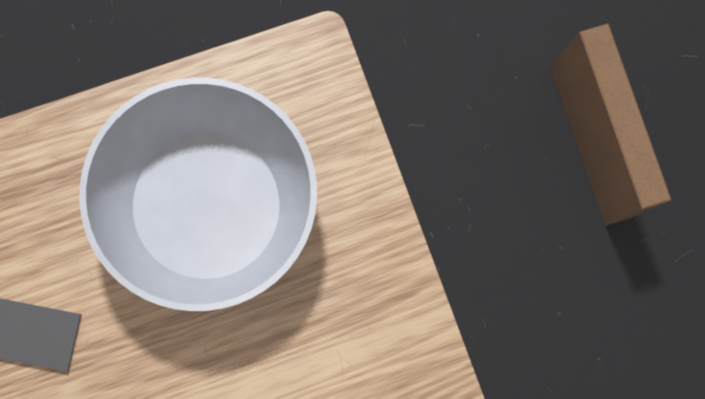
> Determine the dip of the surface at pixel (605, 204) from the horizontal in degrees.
90 degrees
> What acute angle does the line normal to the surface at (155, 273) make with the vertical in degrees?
58 degrees
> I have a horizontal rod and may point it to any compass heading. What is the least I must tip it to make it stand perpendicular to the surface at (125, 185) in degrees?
35 degrees
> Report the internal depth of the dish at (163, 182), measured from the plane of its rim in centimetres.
4.9 cm
